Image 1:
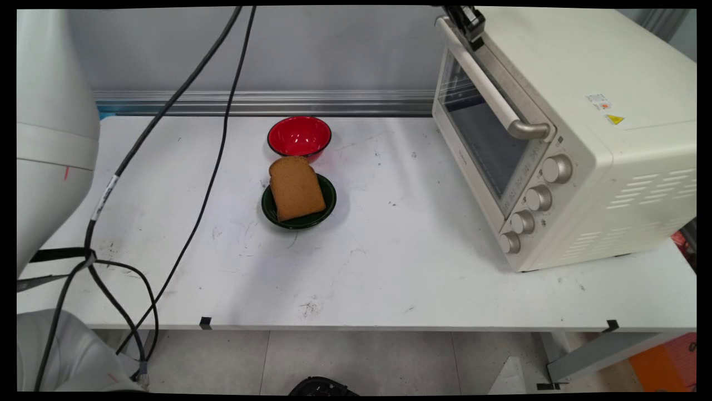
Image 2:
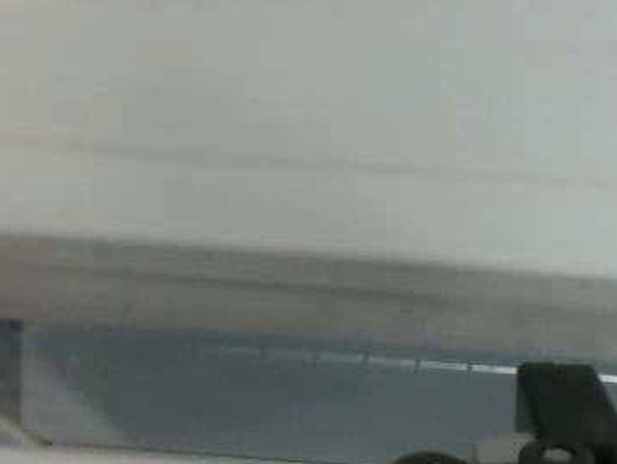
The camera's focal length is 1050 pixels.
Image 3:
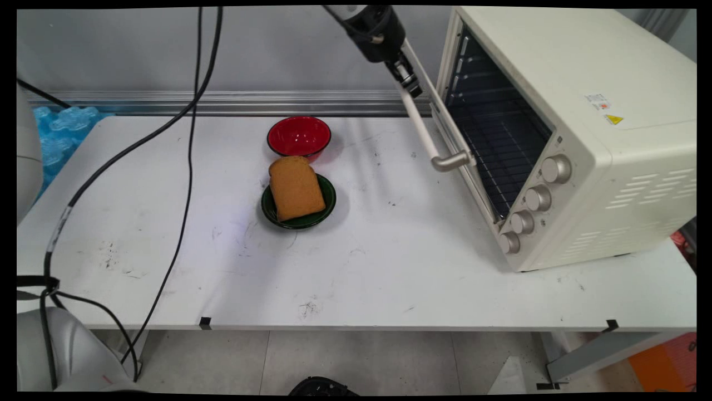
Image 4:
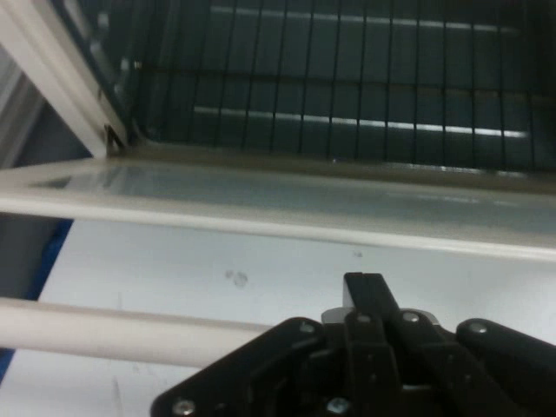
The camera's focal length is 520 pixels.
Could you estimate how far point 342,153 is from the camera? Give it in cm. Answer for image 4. Roughly 45.9 centimetres
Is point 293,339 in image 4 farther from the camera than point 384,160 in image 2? No
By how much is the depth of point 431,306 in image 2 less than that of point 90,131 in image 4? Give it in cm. 16.3 centimetres
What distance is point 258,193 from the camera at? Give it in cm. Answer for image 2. Roughly 23.2 centimetres
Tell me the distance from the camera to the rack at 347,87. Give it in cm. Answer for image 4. Roughly 47.7 centimetres
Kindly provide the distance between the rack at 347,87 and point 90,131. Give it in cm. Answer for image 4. Roughly 22.5 centimetres
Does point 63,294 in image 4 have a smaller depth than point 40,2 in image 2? No
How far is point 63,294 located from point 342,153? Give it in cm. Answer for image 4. Roughly 26.9 centimetres
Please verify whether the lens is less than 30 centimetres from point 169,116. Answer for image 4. No
